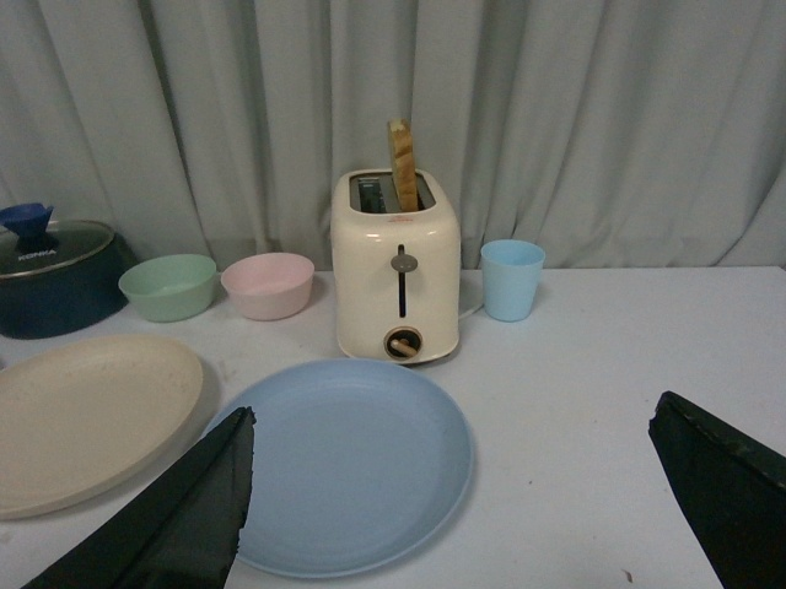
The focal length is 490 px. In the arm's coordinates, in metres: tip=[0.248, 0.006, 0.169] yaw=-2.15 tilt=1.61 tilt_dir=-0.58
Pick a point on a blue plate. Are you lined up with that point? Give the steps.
Blue plate: pixel (343, 461)
Spot straight below the gripper: below the picture
Gap right in the picture ≈ -0.055 m
Gap up in the picture ≈ 0.229 m
Picture right, in the arm's axes = (cos(yaw), sin(yaw)) = (cos(-2.15), sin(-2.15)) = (-0.547, -0.837)
Picture up, in the arm's axes = (-sin(yaw), cos(yaw)) = (0.837, -0.547)
Move = gap right · picture right + gap up · picture up = -0.055 · (-0.547, -0.837) + 0.229 · (0.837, -0.547) = (0.222, -0.079) m
New position = tip + move = (0.248, 0.006) + (0.222, -0.079) = (0.470, -0.073) m
Distance to move = √(0.222² + (-0.079)²) = 0.236 m
Lined up (within 0.02 m)? 0.236 ≥ 0.02, so no
